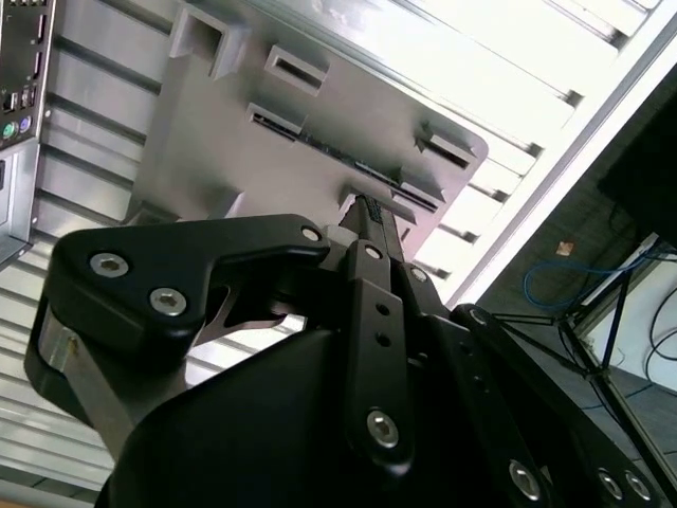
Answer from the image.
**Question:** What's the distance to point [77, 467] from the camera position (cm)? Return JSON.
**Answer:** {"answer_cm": 52.2}

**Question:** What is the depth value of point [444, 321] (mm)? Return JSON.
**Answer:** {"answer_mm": 104}

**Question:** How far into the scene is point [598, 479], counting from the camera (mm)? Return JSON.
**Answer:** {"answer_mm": 79}

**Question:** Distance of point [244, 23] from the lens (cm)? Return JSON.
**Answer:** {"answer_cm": 25.3}

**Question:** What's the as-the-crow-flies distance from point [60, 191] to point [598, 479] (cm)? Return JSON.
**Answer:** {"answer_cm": 37.4}

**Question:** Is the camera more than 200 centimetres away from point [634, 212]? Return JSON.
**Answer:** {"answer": false}

